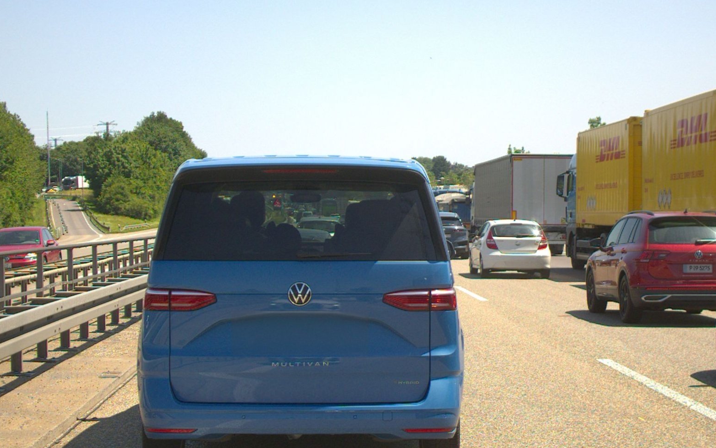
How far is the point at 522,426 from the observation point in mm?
11626

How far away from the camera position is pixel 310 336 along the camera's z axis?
8759mm

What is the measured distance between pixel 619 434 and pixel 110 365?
5.89 m

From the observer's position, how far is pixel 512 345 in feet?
61.5

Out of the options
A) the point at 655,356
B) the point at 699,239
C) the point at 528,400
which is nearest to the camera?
the point at 528,400

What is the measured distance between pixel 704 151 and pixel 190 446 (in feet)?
80.0

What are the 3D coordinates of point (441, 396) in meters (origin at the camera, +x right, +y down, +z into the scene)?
(0.47, 0.95, 8.79)

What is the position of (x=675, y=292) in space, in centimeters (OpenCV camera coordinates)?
(442, 95, 2203)

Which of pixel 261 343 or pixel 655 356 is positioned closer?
pixel 261 343

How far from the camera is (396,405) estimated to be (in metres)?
8.76

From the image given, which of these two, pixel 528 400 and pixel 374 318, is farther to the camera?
pixel 528 400

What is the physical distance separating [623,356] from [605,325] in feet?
15.4

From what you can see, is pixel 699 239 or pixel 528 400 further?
pixel 699 239

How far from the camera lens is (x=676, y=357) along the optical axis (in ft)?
57.2

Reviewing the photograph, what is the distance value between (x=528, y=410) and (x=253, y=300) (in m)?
4.46

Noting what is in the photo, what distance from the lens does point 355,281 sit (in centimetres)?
876

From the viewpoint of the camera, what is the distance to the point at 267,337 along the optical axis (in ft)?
28.8

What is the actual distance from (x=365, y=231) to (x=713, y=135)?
23.8 meters

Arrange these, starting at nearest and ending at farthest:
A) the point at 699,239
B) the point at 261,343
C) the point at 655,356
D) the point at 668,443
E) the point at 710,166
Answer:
the point at 261,343 < the point at 668,443 < the point at 655,356 < the point at 699,239 < the point at 710,166

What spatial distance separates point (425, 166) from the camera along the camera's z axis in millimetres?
9473

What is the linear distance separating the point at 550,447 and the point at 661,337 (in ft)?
32.7

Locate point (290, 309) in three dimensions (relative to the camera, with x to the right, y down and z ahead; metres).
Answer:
(-0.37, 0.47, 8.75)

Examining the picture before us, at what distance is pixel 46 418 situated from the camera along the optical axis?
11389 millimetres
